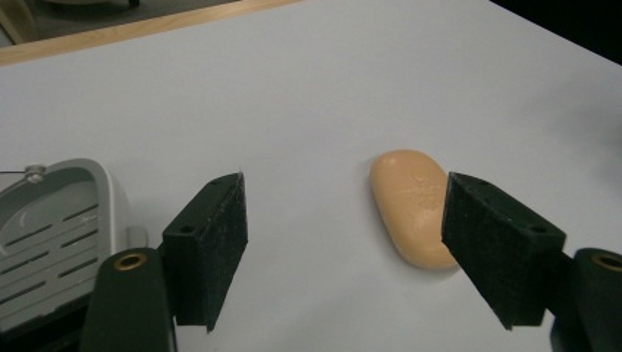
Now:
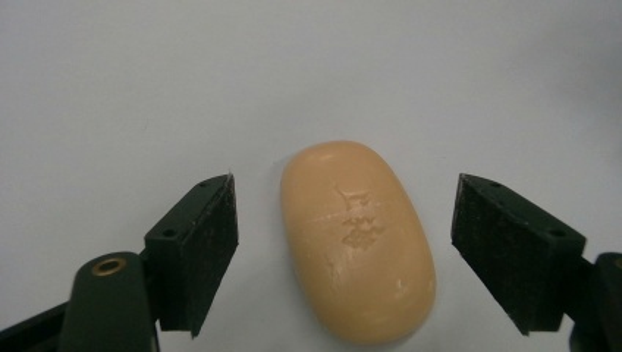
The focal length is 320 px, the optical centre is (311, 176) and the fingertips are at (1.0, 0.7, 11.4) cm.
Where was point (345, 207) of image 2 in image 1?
[418, 186]
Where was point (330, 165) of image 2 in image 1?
[405, 162]
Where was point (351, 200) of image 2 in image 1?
[421, 182]
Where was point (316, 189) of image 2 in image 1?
[398, 175]
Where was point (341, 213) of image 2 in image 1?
[416, 189]
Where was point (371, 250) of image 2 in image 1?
[436, 211]
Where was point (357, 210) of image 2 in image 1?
[425, 188]
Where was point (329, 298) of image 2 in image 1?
[411, 236]
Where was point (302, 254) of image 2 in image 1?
[392, 211]
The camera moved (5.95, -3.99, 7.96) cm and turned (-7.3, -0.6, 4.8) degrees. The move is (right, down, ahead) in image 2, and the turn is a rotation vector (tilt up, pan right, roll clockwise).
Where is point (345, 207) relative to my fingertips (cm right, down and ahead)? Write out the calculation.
In image 1: (418, 186)
Lens distortion: small
Without the rotation = (418, 186) rotated by (7.3, 0.6, -4.8) degrees = (421, 136)
Shift in x = 421 - 345 = 76 px
Pixels from centre = 421 - 311 = 110 px
Depth = (focal length × move right - pixels from centre × move ahead) / shift = (320 × 5.95 - 110 × 7.96) / 76 = (1904 - 875.6) / 76 = 1028.4 / 76 = 13.5 cm
Right of the camera = (x - centre x) × depth / focal length = (345 - 311) × 13.5 / 320 = 1.4 cm
Down from the camera = (y - centre y) × depth / focal length = (207 - 176) × 13.5 / 320 = 1.3 cm
Offset = (right, down, depth) - fingertips = (1.4, 1.3, 13.5) - (1.0, 0.7, 11.4) = (0.4, 0.6, 2.1) cm
Is that point where the fingertips would close? no
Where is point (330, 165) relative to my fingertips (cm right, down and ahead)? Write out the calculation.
In image 1: (405, 162)
Lens distortion: small
Without the rotation = (405, 162) rotated by (7.3, 0.6, -4.8) degrees = (407, 112)
Shift in x = 407 - 330 = 77 px
Pixels from centre = 407 - 311 = 96 px
Depth = (focal length × move right - pixels from centre × move ahead) / shift = (320 × 5.95 - 96 × 7.96) / 77 = (1904 - 764.16) / 77 = 1139.84 / 77 = 14.8 cm
Right of the camera = (x - centre x) × depth / focal length = (330 - 311) × 14.8 / 320 = 0.9 cm
Down from the camera = (y - centre y) × depth / focal length = (165 - 176) × 14.8 / 320 = -0.5 cm
Offset = (right, down, depth) - fingertips = (0.9, -0.5, 14.8) - (1.0, 0.7, 11.4) = (-0.1, -1.2, 3.4) cm
Is that point where the fingertips would close? no
